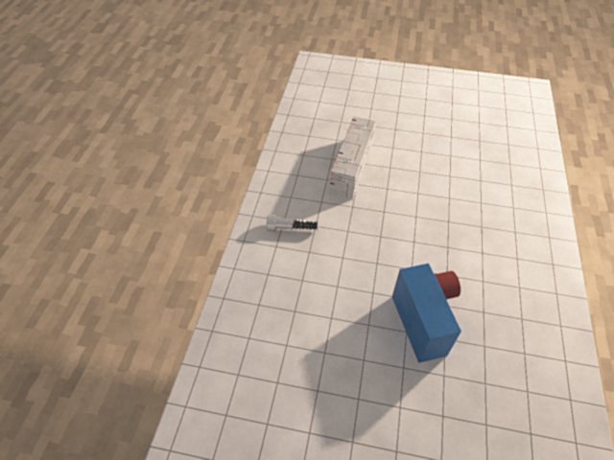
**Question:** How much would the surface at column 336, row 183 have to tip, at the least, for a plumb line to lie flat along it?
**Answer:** 0°

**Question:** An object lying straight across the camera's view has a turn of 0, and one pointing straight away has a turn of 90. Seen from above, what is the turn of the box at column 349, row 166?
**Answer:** 72°

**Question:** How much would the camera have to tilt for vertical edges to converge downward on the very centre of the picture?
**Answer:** 38°

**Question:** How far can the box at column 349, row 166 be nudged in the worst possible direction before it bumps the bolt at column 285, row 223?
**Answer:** 2.8 inches

